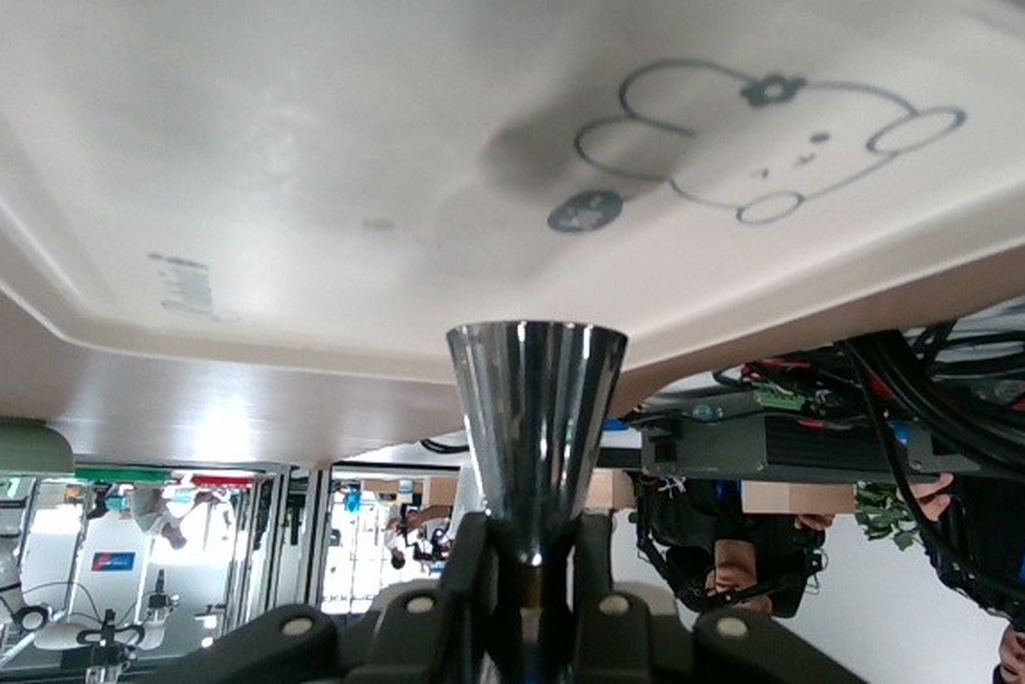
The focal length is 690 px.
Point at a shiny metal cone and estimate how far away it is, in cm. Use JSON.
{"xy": [538, 381], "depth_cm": 14.2}
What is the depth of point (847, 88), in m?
0.117
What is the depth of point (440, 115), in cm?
12.8
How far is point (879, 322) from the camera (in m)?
0.274
